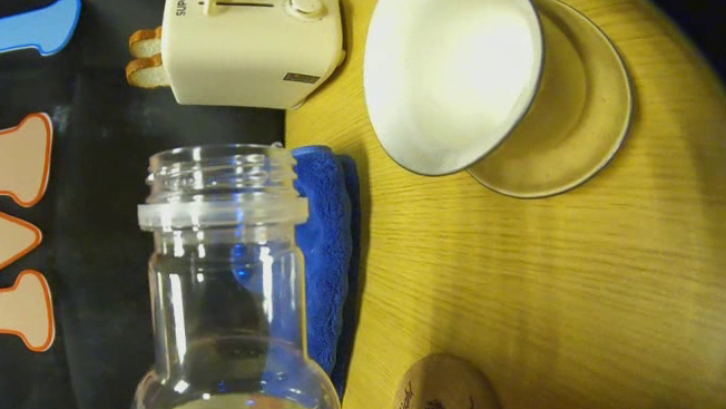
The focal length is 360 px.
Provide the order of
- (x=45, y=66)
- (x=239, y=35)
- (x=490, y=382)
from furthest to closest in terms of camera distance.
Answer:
(x=45, y=66) → (x=239, y=35) → (x=490, y=382)

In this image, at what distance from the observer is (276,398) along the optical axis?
0.07m

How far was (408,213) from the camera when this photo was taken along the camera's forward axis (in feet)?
0.68

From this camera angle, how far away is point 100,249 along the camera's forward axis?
38.5 centimetres

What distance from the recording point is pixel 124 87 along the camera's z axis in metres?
0.41

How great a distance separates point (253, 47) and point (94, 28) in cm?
34.0

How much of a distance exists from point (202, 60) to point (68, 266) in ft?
1.20

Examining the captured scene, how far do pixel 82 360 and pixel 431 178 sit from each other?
1.694ft

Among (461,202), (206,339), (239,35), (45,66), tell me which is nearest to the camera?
(206,339)

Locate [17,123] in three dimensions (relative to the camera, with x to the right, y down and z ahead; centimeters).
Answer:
(-45.5, -17.5, 32.0)

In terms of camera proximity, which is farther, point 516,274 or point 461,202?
point 461,202

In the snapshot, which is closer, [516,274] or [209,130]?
[516,274]

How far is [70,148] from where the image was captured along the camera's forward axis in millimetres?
368

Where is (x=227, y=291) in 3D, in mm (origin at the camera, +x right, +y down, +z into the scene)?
(-29, 21, 70)

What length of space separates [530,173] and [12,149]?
56.9 centimetres

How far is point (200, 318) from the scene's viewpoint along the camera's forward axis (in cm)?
6.8

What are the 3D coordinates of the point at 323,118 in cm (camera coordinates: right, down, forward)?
(-3.5, -10.2, 36.5)

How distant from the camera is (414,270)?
19.1 cm

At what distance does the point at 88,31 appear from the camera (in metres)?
0.36

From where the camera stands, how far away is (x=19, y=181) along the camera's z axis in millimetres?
323

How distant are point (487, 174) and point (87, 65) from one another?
0.53 m

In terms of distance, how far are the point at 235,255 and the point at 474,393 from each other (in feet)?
0.40

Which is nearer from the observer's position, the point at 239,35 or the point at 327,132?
the point at 239,35
